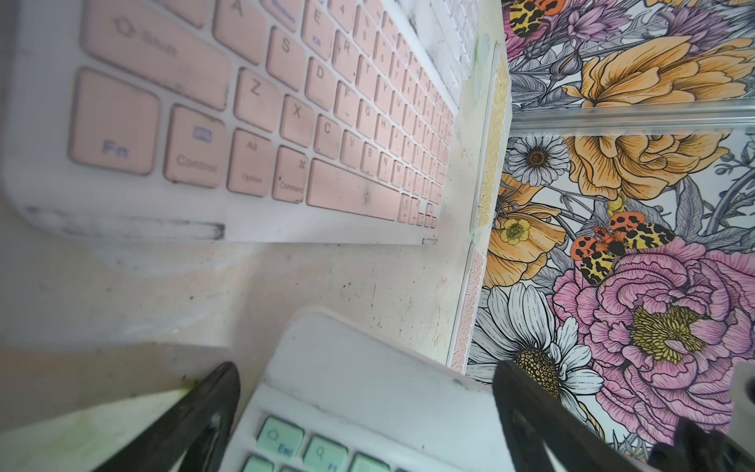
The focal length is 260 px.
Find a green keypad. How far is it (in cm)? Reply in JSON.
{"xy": [279, 438], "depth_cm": 9.2}
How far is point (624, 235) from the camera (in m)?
0.520
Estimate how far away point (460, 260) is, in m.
0.363
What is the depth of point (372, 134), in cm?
14.1
